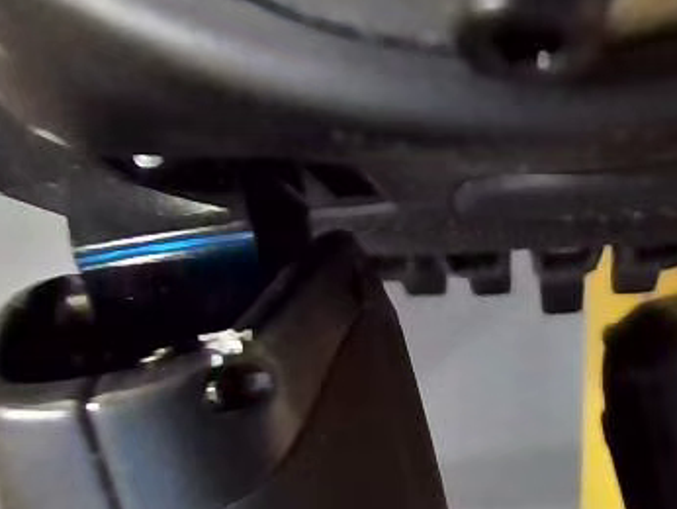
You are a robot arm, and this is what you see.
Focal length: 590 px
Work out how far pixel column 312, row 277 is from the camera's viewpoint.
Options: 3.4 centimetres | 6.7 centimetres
6.7 centimetres
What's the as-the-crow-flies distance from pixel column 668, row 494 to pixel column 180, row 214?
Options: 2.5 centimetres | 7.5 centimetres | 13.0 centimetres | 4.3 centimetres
13.0 centimetres
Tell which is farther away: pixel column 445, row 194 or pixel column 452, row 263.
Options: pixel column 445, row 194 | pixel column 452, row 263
pixel column 452, row 263
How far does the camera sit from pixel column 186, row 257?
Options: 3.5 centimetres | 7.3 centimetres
7.3 centimetres
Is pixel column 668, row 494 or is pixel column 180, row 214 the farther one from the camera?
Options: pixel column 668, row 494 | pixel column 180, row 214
pixel column 668, row 494
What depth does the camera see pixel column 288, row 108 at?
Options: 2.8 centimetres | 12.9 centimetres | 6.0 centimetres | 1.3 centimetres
6.0 centimetres
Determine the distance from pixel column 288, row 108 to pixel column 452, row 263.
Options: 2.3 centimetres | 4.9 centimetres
4.9 centimetres
